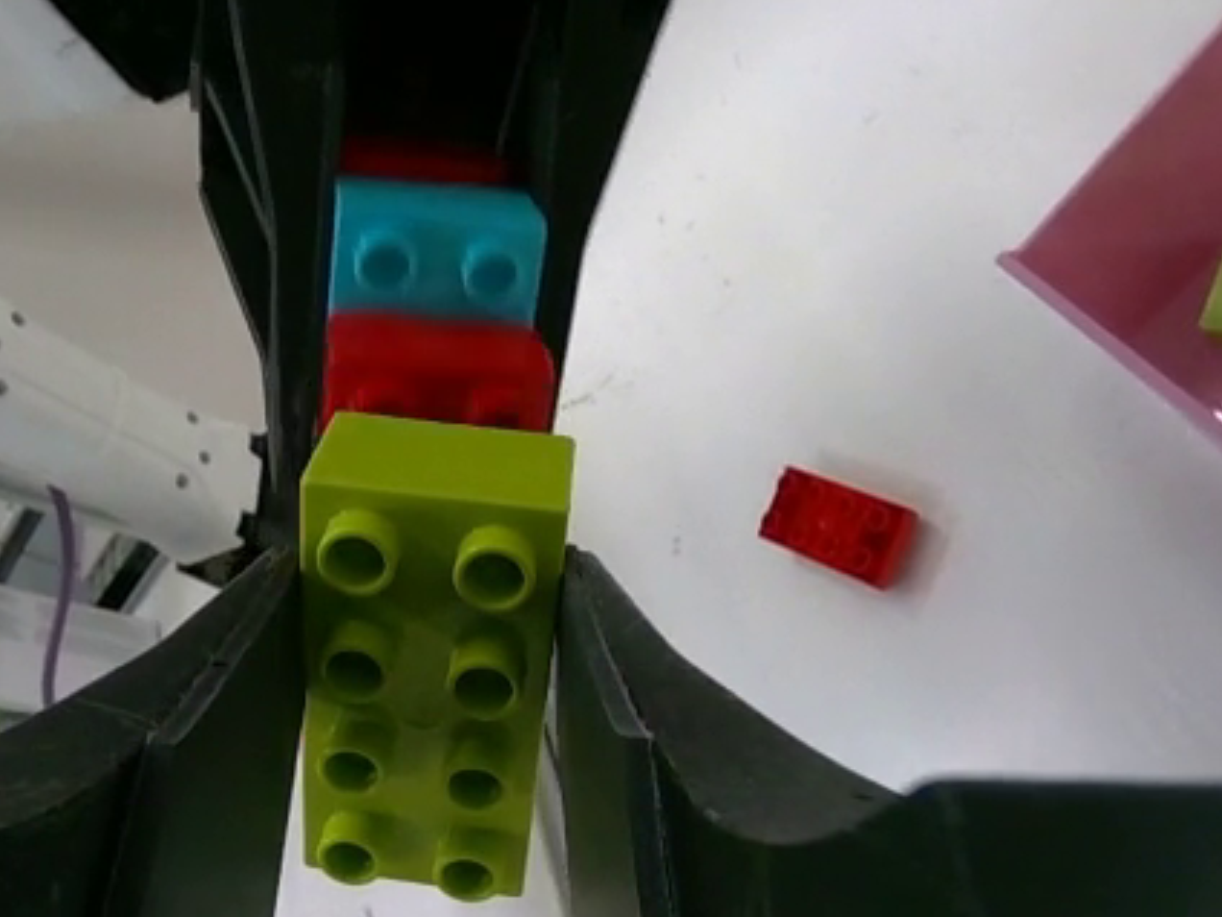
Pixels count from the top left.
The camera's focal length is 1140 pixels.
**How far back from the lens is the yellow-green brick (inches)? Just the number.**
5.4

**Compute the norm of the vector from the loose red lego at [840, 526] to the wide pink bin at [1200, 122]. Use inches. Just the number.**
7.0

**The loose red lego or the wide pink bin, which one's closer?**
wide pink bin

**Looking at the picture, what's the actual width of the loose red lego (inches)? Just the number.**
1.2

